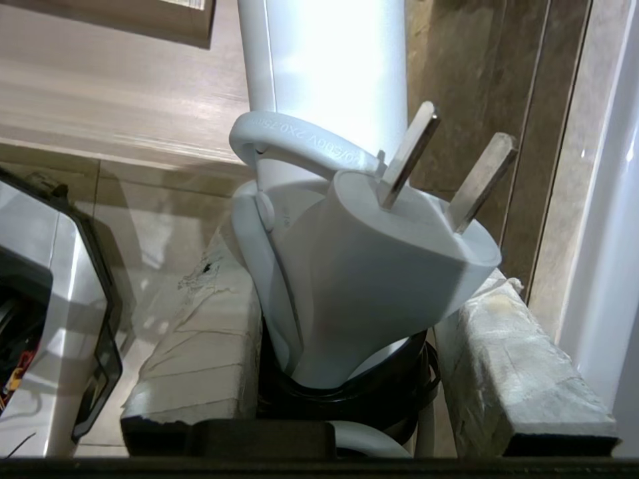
Looking at this photo, is the point at x=0, y=232 or the point at x=624, y=64 farther from where the picture was taken? the point at x=0, y=232
Depth reading at the point at x=613, y=102, in mm? around 422 mm
What's the range from the camera to the point at x=49, y=321, in mm? around 649 mm
